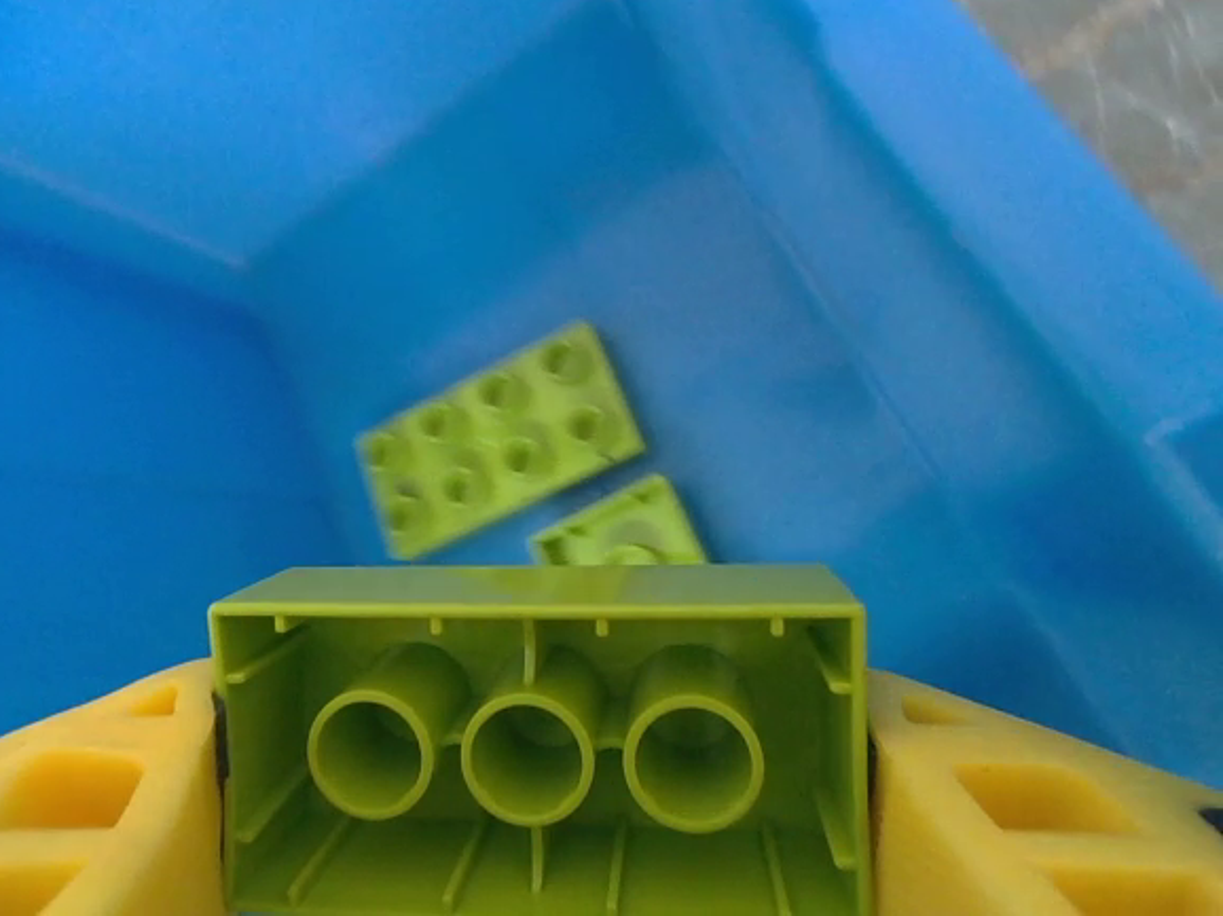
### The green plates at column 498, row 462 from the olive-green brick at column 536, row 726, distance? In centimetres, please. Tell me briefly.
They're about 9.8 cm apart.

### How wide is the green plates from the gripper's point of view? In centimetres, please. Tell me briefly.
3.1 cm or so.

### Tell me which of the green plates and the olive-green brick sits nearer to the lens. Tell me briefly.
It looks like the olive-green brick is nearer.

